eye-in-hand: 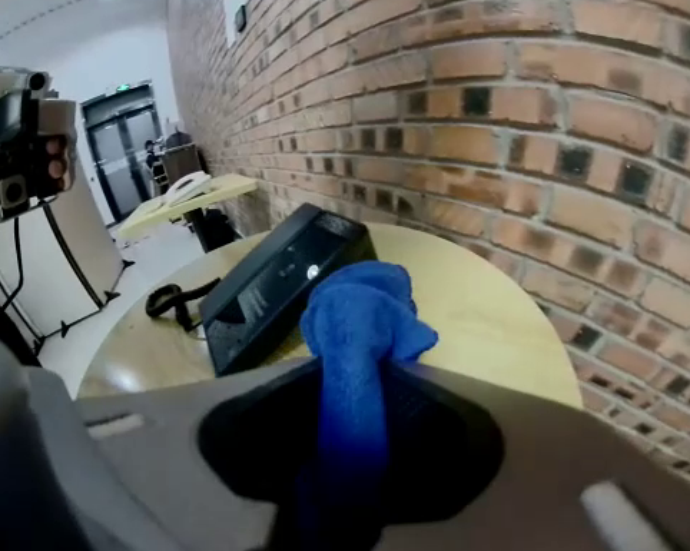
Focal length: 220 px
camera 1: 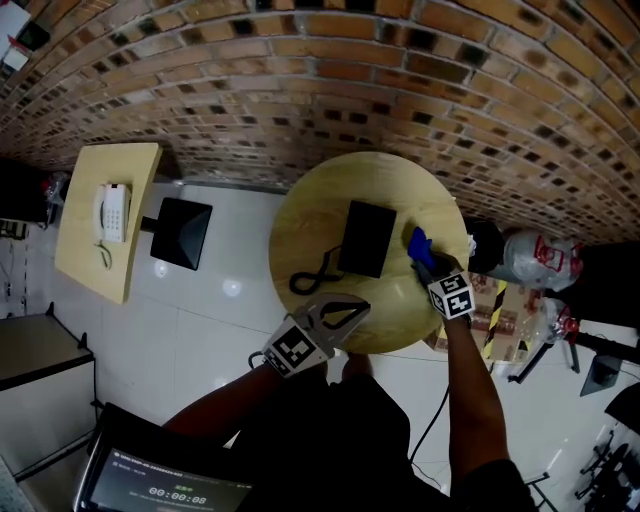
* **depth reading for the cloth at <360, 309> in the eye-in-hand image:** 10.7 centimetres
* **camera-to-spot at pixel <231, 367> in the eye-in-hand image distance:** 17.3 centimetres
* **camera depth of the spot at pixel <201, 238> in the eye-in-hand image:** 106.7 centimetres
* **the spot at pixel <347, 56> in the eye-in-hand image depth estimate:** 30.9 centimetres
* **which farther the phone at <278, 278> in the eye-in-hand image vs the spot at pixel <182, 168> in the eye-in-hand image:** the spot at pixel <182, 168> in the eye-in-hand image
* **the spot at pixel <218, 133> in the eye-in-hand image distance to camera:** 127.7 centimetres
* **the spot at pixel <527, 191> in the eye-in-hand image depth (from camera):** 22.5 centimetres
